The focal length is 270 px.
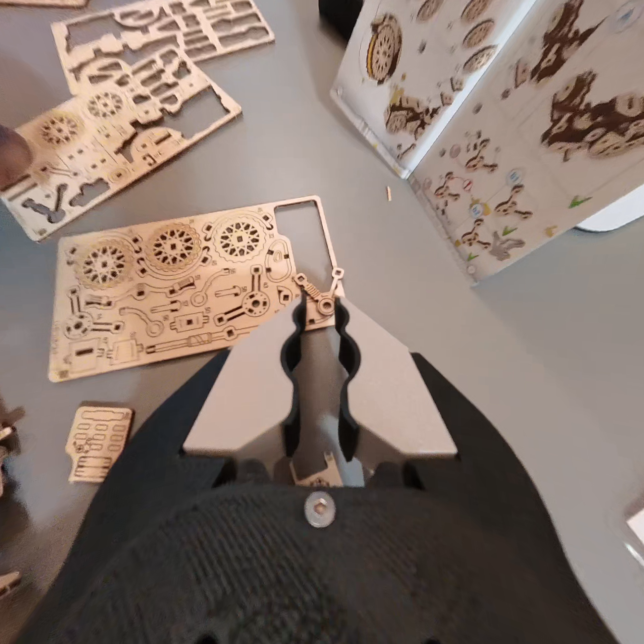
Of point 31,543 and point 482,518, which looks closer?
point 482,518

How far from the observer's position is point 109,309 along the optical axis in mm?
156

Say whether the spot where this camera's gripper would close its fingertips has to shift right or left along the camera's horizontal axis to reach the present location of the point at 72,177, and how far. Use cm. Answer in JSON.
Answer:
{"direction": "left", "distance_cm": 16.8}

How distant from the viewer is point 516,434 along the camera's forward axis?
0.462 ft

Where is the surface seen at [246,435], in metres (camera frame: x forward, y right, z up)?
(0.067, -0.019, -0.028)

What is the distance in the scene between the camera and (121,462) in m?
0.061

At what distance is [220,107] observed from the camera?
205mm

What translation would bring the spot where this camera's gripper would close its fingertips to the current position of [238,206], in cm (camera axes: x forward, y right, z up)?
(2.7, -5.6, 6.3)

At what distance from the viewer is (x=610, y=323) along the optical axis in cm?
15.9

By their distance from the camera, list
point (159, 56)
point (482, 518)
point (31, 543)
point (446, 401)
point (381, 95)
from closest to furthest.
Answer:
point (482, 518) → point (446, 401) → point (31, 543) → point (381, 95) → point (159, 56)

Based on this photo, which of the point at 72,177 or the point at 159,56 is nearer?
the point at 72,177

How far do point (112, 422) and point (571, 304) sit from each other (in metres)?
0.265

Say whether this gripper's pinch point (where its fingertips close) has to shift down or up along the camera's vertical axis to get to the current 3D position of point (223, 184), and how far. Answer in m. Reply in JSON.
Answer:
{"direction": "up", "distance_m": 0.080}

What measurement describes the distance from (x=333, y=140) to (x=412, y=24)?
72mm

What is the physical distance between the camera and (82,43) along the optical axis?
0.223 meters

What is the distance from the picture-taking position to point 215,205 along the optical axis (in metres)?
0.180

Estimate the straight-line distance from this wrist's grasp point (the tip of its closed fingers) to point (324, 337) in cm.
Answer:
2.4

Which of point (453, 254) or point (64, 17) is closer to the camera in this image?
point (453, 254)

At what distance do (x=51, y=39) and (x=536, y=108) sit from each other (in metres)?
0.364

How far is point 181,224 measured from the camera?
173mm

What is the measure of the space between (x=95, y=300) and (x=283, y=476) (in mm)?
145

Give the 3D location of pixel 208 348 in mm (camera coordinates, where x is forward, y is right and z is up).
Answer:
(150, -63, -15)

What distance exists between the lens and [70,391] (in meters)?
0.144

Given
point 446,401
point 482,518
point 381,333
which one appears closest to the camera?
point 482,518

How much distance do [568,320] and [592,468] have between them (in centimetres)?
7.9

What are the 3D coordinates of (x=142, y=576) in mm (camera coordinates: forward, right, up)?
(42, -28, -39)

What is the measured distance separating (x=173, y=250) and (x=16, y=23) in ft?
0.899
